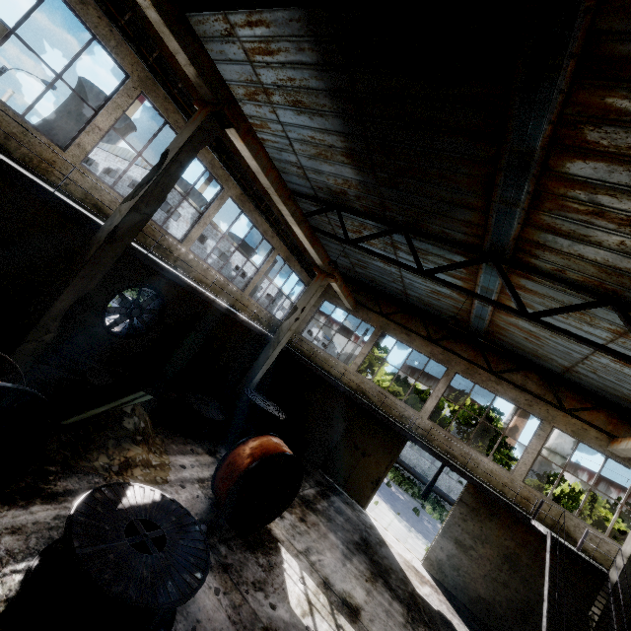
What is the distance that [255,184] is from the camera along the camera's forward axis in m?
12.7

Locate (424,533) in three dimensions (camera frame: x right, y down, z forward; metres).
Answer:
(6.40, 12.84, 18.55)

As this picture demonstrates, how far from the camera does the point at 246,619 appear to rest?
17.7 feet

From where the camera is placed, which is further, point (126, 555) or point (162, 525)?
point (162, 525)

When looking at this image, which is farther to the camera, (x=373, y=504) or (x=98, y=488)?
(x=373, y=504)

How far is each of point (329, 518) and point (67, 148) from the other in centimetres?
1369

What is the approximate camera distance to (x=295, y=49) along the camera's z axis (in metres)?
6.93

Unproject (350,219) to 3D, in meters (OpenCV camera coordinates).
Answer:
(1.38, -3.78, 12.41)

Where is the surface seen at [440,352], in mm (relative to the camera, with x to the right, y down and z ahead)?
(6096, 1807, 15422)

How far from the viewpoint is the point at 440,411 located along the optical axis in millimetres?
27438

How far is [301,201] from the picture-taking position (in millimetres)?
13609

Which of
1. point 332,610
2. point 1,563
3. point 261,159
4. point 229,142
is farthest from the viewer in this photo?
point 229,142

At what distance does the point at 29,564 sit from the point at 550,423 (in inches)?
629

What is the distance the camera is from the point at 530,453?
1274cm

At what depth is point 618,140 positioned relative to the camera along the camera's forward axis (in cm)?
486

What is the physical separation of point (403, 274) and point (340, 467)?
972 centimetres

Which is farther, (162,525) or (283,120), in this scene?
(283,120)

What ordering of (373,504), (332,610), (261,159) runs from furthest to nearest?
(373,504), (261,159), (332,610)

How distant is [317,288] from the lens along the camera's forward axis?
14.0 meters

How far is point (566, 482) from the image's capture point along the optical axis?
19734mm

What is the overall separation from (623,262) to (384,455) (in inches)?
463

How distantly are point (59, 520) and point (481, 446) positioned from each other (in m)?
29.4

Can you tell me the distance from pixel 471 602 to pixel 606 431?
27.1 ft
